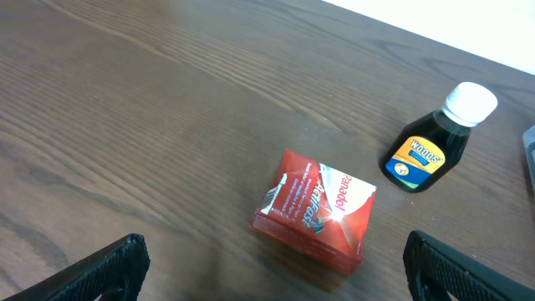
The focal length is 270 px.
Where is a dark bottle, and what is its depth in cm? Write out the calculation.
Pixel: (424, 154)
Opposite edges: (390, 179), (492, 94)
Apparent size = √((492 − 390)² + (179 − 94)²) = 133 px
True size ≈ 11.0 cm
Depth = focal length × true size ÷ apparent size = 270 × 11.0 ÷ 133 = 22.3 cm
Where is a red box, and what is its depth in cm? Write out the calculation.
Pixel: (313, 213)
Opposite edges: (271, 188), (365, 232)
Apparent size = √((365 − 271)² + (232 − 188)²) = 104 px
True size ≈ 7.8 cm
Depth = focal length × true size ÷ apparent size = 270 × 7.8 ÷ 104 = 20.2 cm
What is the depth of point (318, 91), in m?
0.354
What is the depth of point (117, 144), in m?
0.254
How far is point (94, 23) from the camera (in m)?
0.371
